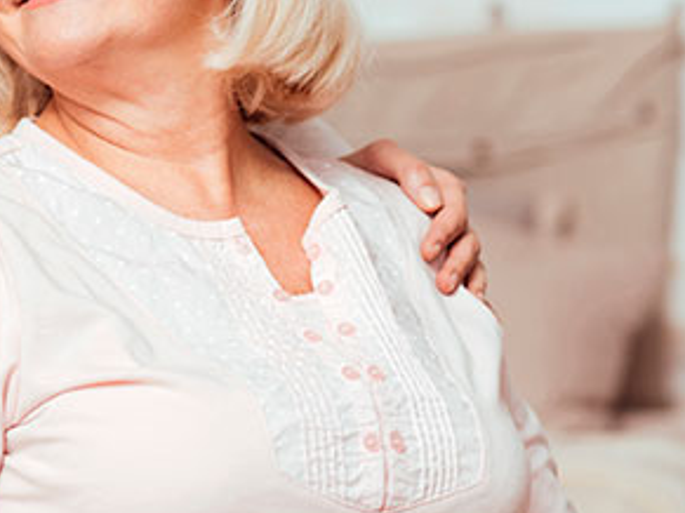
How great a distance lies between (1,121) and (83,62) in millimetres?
141

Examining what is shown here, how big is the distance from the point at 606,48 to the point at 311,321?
2.28m

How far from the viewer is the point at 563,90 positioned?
3615mm

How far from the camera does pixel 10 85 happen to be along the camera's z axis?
1.59 meters

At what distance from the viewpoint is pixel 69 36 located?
1.46m

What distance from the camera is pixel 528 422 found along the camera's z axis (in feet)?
5.27

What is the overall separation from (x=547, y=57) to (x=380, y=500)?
234 centimetres

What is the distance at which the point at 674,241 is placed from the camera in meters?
3.69

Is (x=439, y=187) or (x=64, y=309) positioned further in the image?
(x=439, y=187)

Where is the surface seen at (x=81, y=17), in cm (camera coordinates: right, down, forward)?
(-18, -16, 146)

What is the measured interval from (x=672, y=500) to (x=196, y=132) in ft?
4.68

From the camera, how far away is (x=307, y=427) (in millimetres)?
1335

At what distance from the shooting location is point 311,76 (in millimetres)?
1602

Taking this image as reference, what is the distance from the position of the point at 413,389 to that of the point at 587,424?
209 centimetres

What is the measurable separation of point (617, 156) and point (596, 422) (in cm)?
46

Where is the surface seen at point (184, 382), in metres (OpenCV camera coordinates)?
(-0.10, 0.08, 1.32)

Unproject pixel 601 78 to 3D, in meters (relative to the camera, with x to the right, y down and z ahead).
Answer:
(0.43, -0.30, 3.62)

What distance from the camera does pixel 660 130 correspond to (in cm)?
363

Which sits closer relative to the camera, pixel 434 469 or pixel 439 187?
pixel 434 469

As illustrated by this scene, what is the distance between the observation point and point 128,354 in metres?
1.33
